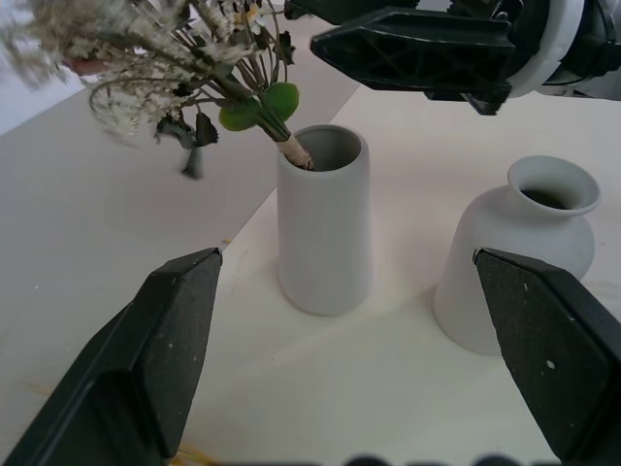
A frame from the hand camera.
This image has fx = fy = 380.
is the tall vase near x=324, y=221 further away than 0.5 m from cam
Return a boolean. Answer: False
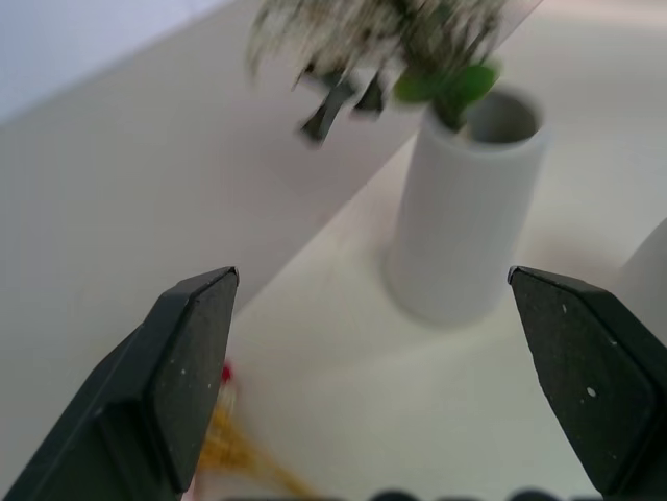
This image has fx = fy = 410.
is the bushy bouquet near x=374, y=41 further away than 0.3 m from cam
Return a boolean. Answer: False
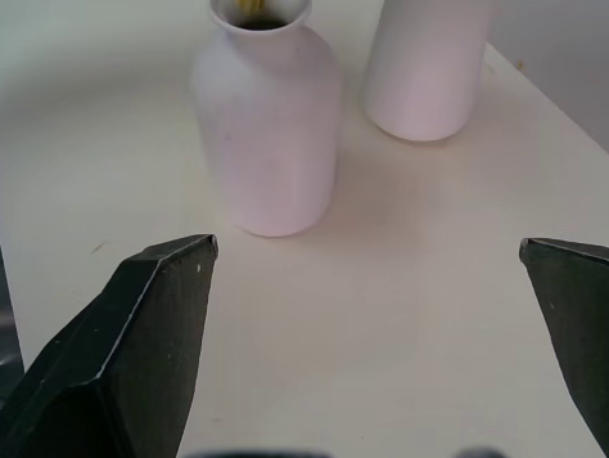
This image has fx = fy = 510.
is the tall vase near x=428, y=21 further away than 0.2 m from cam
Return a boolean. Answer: True
